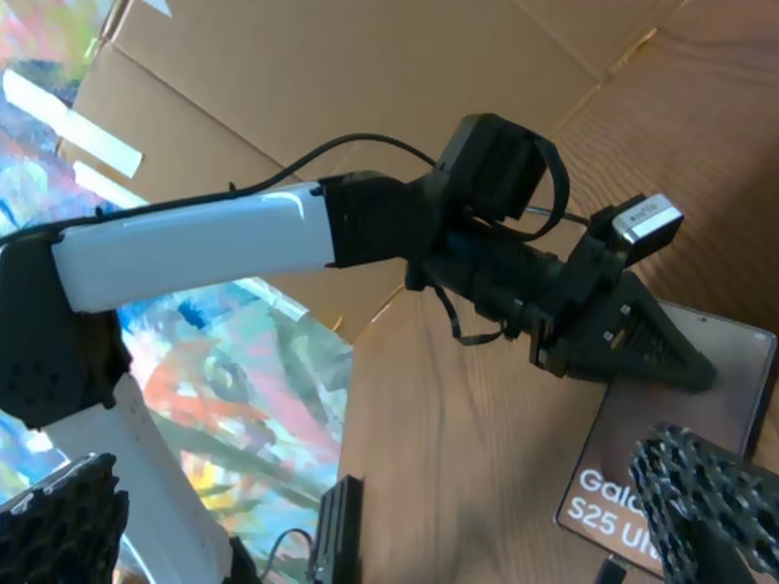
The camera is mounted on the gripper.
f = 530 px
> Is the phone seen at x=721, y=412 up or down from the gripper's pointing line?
down
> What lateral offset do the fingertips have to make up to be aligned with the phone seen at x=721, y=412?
right 21.7 centimeters
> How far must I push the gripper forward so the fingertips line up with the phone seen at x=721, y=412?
18.3 centimeters
